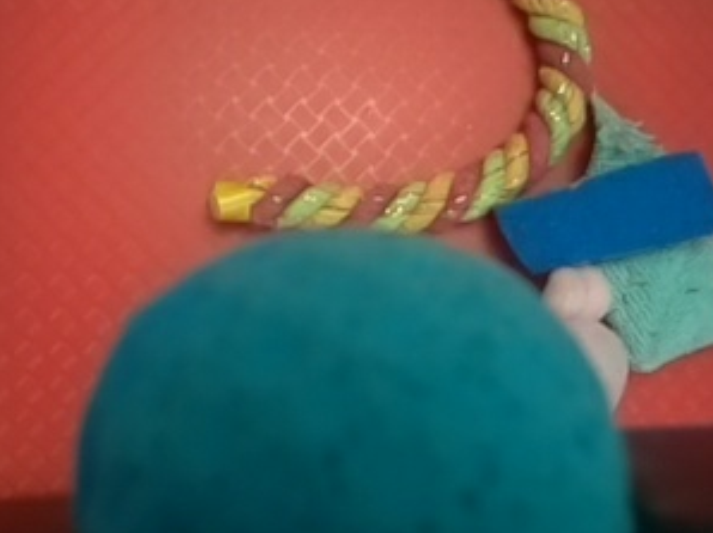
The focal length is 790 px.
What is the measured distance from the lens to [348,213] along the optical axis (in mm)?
258

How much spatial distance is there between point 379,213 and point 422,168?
1.05 inches

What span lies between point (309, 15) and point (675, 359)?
179mm

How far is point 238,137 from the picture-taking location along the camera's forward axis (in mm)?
267

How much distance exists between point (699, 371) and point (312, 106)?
0.554 feet

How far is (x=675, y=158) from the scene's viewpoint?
258 mm

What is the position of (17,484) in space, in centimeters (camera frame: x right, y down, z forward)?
(-11.3, 7.3, 25.9)

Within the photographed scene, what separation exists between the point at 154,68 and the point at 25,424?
12.7 cm

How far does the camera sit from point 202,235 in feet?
0.872

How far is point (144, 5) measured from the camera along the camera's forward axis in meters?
0.264

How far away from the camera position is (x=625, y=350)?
10.58 inches

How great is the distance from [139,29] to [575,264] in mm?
165

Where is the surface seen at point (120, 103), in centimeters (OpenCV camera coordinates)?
(-7.9, -5.4, 26.3)

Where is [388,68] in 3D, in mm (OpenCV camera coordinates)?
(11, -69, 273)

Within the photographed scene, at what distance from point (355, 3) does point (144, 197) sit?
3.85 inches

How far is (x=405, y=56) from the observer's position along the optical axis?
0.274 m

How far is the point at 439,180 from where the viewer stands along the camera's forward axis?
0.867 feet

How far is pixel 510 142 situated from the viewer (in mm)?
270
